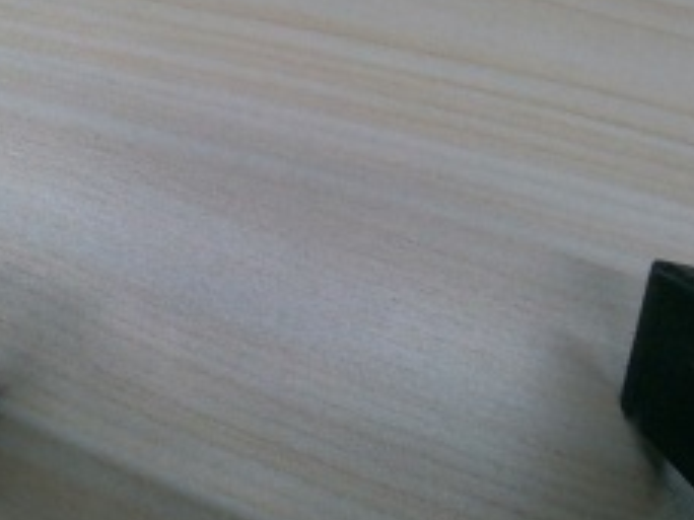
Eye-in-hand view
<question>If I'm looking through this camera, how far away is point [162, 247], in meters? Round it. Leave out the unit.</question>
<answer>0.10</answer>
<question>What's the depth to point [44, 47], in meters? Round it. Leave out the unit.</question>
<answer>0.12</answer>
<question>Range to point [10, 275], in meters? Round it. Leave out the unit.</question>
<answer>0.10</answer>
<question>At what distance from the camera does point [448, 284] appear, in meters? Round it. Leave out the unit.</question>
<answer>0.11</answer>
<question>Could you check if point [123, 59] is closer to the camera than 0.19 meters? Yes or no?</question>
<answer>yes</answer>
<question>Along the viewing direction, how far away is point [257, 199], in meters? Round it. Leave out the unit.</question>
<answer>0.11</answer>
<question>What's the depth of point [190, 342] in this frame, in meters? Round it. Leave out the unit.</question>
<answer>0.10</answer>
